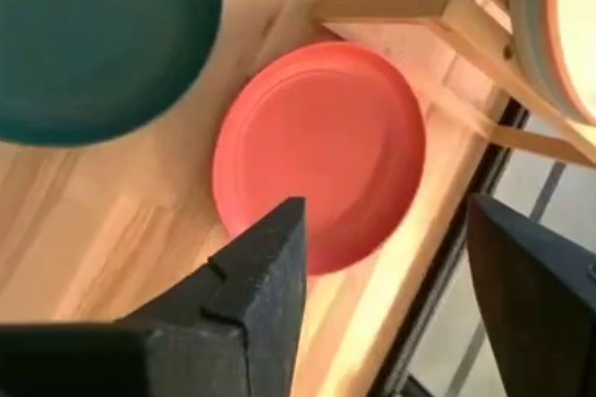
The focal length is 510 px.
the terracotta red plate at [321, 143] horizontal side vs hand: left
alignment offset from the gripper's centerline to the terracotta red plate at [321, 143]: left by 29 millimeters / down by 109 millimeters
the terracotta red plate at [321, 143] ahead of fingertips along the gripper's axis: 312 millimeters
